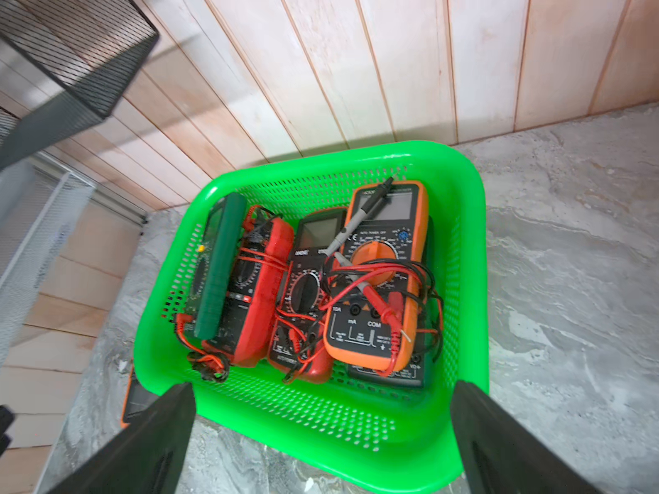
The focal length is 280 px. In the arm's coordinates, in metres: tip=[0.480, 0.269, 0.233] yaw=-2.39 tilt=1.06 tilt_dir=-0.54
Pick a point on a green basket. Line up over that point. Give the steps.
Green basket: at (375, 434)
Where the gripper would land: (420, 410)
Offset right in the picture: about -0.031 m
Offset up in the picture: about -0.015 m
Picture right, in the arm's axes = (cos(yaw), sin(yaw)) = (cos(-2.39), sin(-2.39)) = (-0.731, -0.683)
Picture up, in the arm's axes = (-sin(yaw), cos(yaw)) = (0.683, -0.731)
Move = offset right * picture right + offset up * picture up = -0.031 * (-0.731, -0.683) + (-0.015) * (0.683, -0.731) = (0.012, 0.032) m
Target = tip + move = (0.480, 0.269) + (0.012, 0.032) = (0.492, 0.301) m
Distance to move = sqrt(0.012^2 + 0.032^2) = 0.034 m
Lined up already (within 0.02 m)? 0.034 >= 0.02, so no
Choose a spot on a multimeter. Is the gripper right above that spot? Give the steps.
Multimeter: at (389, 235)
Where the gripper would land: (420, 410)
Offset right in the picture: about 0.000 m
Offset up in the picture: about 0.137 m
Picture right, in the arm's axes = (cos(yaw), sin(yaw)) = (cos(-2.39), sin(-2.39)) = (-0.731, -0.683)
Picture up, in the arm's axes = (-sin(yaw), cos(yaw)) = (0.683, -0.731)
Move = offset right * picture right + offset up * picture up = 0.000 * (-0.731, -0.683) + 0.137 * (0.683, -0.731) = (0.094, -0.100) m
Target = tip + move = (0.480, 0.269) + (0.094, -0.100) = (0.574, 0.169) m
Distance to move = sqrt(0.094^2 + (-0.100)^2) = 0.137 m
Lined up (within 0.02 m)? 0.137 >= 0.02, so no
